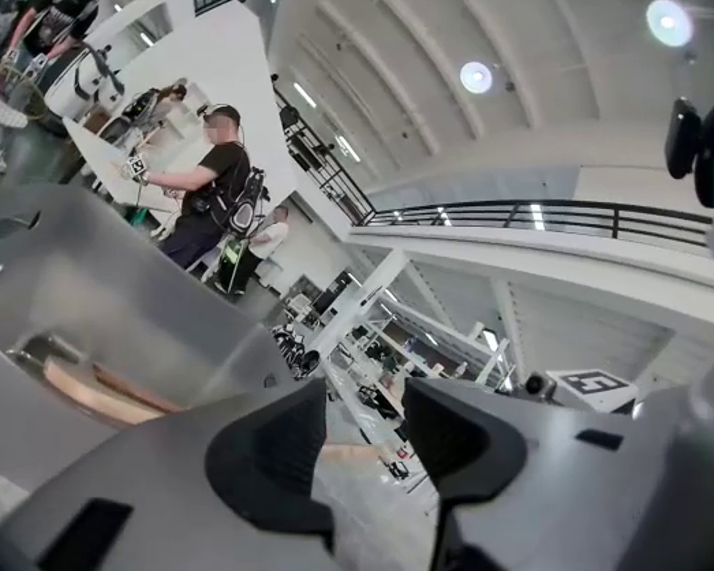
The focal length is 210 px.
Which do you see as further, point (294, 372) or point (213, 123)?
point (294, 372)

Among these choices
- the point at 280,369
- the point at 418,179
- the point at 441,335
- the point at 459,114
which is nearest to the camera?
the point at 280,369

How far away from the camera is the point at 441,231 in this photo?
2.61m

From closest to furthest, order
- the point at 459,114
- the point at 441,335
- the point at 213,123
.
the point at 213,123 → the point at 441,335 → the point at 459,114

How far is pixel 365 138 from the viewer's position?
646.2 centimetres

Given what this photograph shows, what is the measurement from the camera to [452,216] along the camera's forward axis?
340.9 cm

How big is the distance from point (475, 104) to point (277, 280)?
6.82 metres

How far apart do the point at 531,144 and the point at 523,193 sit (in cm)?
133.5

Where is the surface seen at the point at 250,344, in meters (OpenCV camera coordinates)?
(-0.180, 0.102, 0.325)

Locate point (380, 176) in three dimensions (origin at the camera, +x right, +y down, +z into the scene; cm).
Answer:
(90.2, -428.3, 750.9)

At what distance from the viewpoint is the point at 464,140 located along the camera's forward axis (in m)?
4.35

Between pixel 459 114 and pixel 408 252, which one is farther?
pixel 459 114

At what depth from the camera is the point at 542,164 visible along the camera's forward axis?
8.491ft

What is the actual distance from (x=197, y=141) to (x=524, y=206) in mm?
4831

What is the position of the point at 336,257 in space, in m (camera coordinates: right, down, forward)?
(-0.622, -0.847, 6.191)

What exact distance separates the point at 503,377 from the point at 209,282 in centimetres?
395.4

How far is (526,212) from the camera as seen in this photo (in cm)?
218.9

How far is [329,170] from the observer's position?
5015 millimetres

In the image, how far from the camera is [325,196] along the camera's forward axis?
4.69 meters

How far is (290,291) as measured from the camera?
5.91 metres

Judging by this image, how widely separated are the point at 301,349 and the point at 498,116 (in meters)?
6.02

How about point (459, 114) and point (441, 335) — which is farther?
point (459, 114)

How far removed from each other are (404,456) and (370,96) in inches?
307.26
